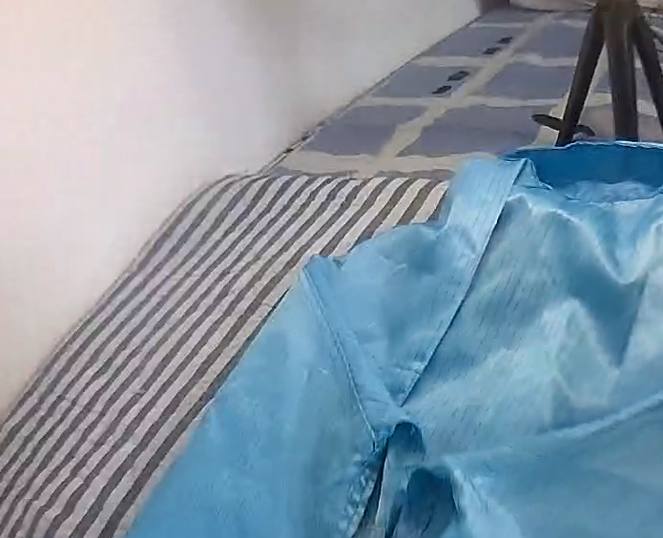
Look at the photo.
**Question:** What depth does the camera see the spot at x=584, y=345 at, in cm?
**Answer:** Somewhere near 29.5 centimeters.

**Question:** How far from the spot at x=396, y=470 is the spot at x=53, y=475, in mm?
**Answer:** The distance is about 260 millimeters.

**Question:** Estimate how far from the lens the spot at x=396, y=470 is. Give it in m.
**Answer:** I'd estimate 0.269 meters.

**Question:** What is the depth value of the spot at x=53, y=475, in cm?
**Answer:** Close to 37.2 centimeters.

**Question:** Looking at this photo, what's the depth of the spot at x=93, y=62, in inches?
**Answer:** 21.7 inches or so.

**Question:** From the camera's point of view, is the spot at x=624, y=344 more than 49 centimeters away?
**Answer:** No

